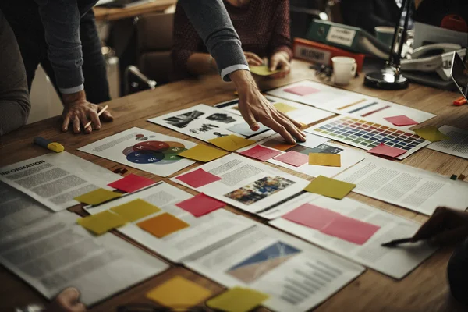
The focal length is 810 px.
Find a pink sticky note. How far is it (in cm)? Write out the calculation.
Position in the image: (350, 229)
Opposite edges: (321, 228), (377, 230)
Apparent size = sqrt((377 - 321)^2 + (230 - 228)^2) = 56 px
Actual size ≈ 9.0 cm
Depth = focal length * actual size / apparent size = 810 * 9.0 / 56 = 130.2 cm
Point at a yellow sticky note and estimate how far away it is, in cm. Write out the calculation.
Position in the image: (179, 293)
Opposite edges: (146, 294), (210, 293)
Apparent size = sqrt((210 - 146)^2 + (294 - 293)^2) = 64 px
Actual size ≈ 9.1 cm
Depth = focal length * actual size / apparent size = 810 * 9.1 / 64 = 115.2 cm
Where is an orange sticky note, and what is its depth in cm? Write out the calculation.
Position in the image: (163, 225)
Opposite edges: (136, 225), (189, 224)
Apparent size = sqrt((189 - 136)^2 + (225 - 224)^2) = 53 px
Actual size ≈ 8.4 cm
Depth = focal length * actual size / apparent size = 810 * 8.4 / 53 = 128.4 cm
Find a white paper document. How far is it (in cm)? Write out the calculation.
Position in the image: (373, 246)
Opposite edges: (284, 211), (429, 255)
Apparent size = sqrt((429 - 284)^2 + (255 - 211)^2) = 152 px
Actual size ≈ 23.6 cm
Depth = focal length * actual size / apparent size = 810 * 23.6 / 152 = 125.8 cm
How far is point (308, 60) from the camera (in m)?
2.271
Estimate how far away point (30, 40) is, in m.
1.960
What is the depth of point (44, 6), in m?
1.677
